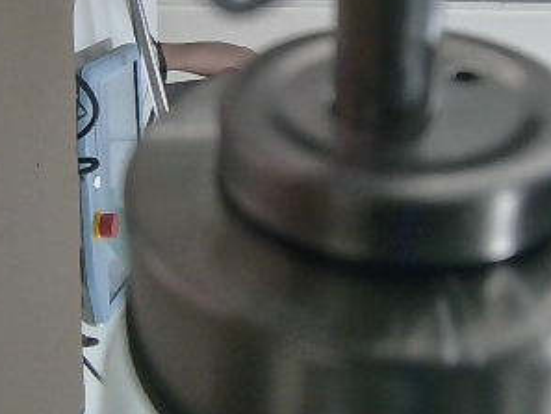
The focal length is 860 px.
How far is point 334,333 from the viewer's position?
0.462 feet

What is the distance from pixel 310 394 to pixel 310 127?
1.84 inches

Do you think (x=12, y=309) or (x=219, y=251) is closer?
(x=219, y=251)

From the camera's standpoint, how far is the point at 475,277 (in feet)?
0.487

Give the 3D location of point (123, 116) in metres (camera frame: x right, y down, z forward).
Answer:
(-0.183, -0.109, 1.026)

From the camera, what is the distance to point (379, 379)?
0.139m

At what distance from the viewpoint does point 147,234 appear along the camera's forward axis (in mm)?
160

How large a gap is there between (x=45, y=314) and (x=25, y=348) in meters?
0.039

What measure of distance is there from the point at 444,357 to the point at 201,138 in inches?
2.83

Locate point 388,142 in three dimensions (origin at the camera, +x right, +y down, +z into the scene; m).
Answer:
(0.020, -0.012, 0.152)

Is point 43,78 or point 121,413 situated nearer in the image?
point 121,413

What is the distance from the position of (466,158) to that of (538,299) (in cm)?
2.6

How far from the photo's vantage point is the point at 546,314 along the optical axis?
0.472ft

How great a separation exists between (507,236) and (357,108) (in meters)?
0.035

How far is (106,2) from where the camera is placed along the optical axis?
1.021 metres

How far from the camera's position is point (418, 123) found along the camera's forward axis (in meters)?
0.157

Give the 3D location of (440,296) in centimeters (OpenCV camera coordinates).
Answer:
(2.8, 1.5, 14.6)

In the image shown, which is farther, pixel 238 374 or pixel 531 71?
pixel 531 71

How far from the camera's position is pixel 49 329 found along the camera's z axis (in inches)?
24.06

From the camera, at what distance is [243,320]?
144 mm

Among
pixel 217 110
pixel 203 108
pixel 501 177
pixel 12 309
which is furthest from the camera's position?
pixel 12 309

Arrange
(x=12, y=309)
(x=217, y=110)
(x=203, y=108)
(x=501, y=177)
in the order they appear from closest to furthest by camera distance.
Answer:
(x=501, y=177) → (x=217, y=110) → (x=203, y=108) → (x=12, y=309)
